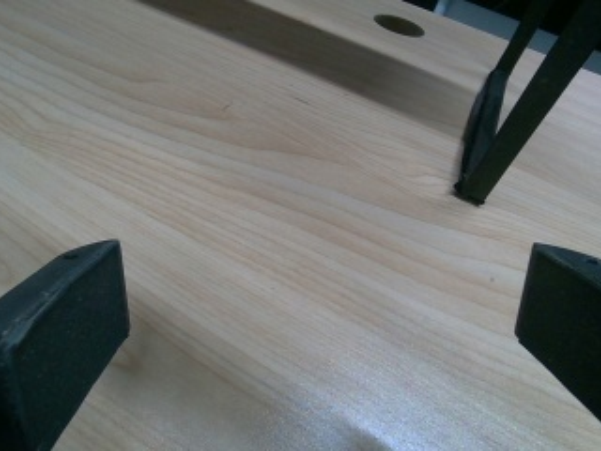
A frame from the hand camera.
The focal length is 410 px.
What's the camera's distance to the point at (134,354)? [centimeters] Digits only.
11.8
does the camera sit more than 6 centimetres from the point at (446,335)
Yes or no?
Yes.
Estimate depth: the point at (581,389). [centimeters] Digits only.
7.9
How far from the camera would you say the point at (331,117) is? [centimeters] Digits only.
23.9
